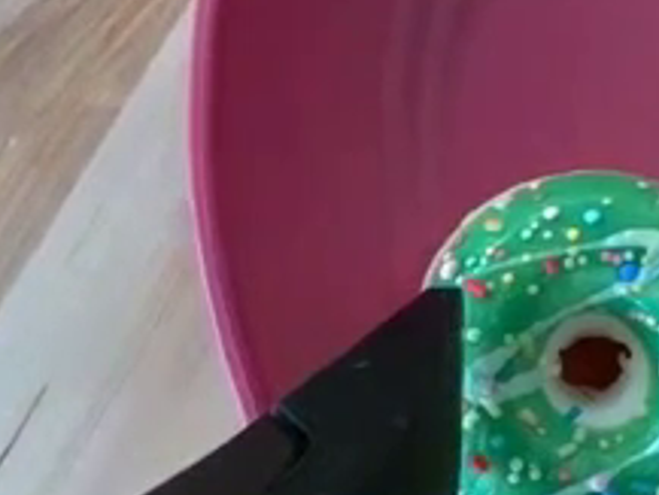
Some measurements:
Input: Point to a green sprinkled donut, then give the depth in mm.
Output: [596, 375], 120 mm
